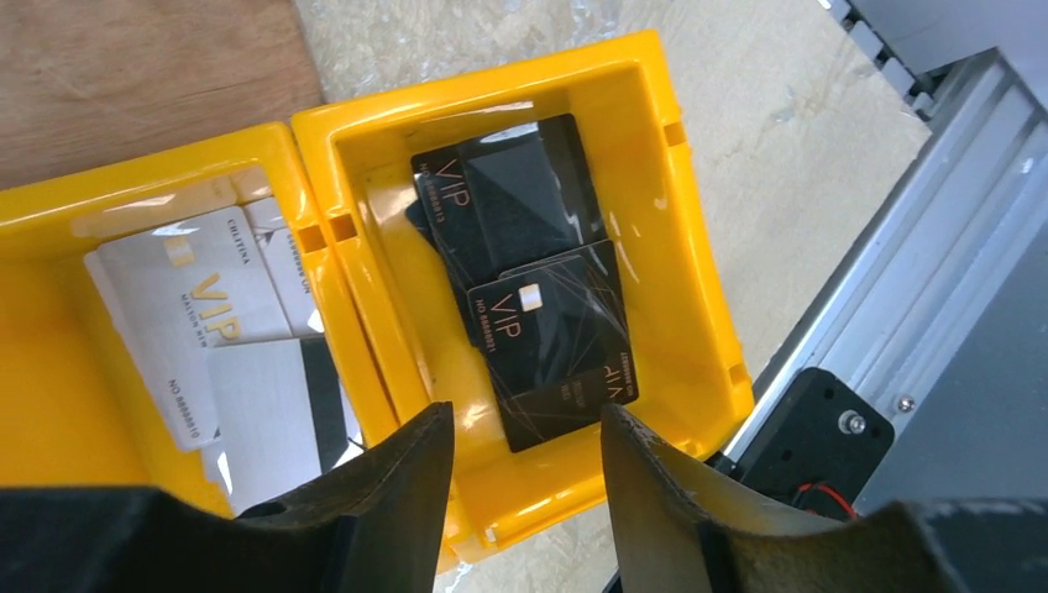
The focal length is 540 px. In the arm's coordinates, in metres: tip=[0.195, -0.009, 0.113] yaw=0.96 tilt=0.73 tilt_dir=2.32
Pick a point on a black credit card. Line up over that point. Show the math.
Black credit card: at (548, 311)
Where the gripper would land: (492, 343)
Offset right in the image ≈ 0.025 m
Offset up in the image ≈ 0.014 m
Image right, in the arm's axes = (cos(yaw), sin(yaw)) = (cos(0.96), sin(0.96)) = (0.574, 0.819)
Image up, in the arm's axes = (-sin(yaw), cos(yaw)) = (-0.819, 0.574)
Move = offset right * image right + offset up * image up = 0.025 * (0.574, 0.819) + 0.014 * (-0.819, 0.574) = (0.003, 0.029) m
Goal = tip + move = (0.195, -0.009) + (0.003, 0.029) = (0.198, 0.020) m
Length of the move = sqrt(0.003^2 + 0.029^2) = 0.029 m
Lined up already (within 0.02 m)? 0.029 >= 0.02, so no
